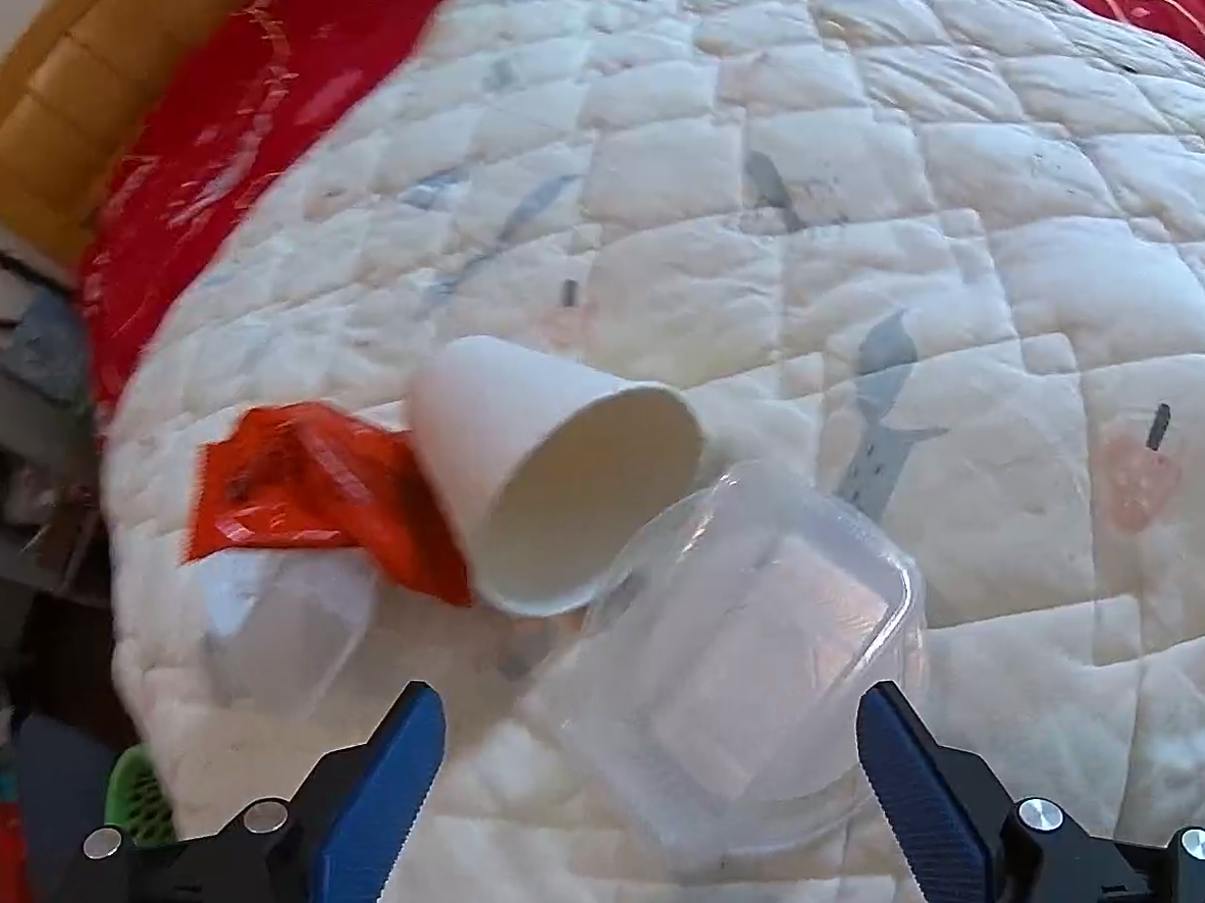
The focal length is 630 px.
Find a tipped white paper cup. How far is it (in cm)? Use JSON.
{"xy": [545, 464], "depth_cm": 15.3}
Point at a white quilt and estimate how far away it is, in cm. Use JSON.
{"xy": [953, 241], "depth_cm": 18.9}
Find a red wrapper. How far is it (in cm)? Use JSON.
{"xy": [309, 484], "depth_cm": 17.2}
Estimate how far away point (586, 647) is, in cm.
19.1
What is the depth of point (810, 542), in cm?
16.6
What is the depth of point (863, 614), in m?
0.15
